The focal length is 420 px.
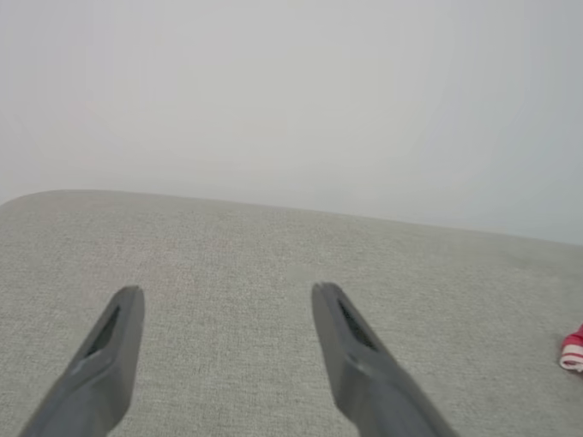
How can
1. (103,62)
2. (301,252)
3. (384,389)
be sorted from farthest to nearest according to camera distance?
(103,62) > (301,252) > (384,389)

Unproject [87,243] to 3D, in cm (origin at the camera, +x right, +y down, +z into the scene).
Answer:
(-19.4, 2.3, 37.8)

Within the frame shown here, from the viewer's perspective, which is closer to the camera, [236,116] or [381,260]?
[381,260]

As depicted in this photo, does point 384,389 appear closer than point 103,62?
Yes

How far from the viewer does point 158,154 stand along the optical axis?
63.7cm

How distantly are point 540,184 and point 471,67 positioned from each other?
234mm

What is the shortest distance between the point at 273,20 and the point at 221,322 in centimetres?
43.3

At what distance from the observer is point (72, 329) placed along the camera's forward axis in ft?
0.898

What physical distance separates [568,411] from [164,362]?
10.14 inches

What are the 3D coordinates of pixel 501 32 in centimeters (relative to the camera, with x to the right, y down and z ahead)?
(27.8, -25.0, 61.3)

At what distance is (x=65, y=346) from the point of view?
26.0 cm

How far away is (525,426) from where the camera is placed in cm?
26.8

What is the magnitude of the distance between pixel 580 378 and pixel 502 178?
0.457 m

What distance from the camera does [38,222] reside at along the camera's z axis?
0.413 meters

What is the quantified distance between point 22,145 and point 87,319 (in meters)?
0.465

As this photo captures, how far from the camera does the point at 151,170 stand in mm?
648

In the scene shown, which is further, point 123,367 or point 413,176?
point 413,176

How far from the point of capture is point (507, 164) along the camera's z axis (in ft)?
2.315

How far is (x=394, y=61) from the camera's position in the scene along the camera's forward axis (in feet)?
2.015

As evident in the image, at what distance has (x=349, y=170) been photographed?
0.681 m

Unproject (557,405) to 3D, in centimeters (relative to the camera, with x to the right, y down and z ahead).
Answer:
(16.7, 11.9, 28.5)

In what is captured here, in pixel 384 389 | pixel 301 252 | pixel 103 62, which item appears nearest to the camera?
pixel 384 389

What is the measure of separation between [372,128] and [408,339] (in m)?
0.407
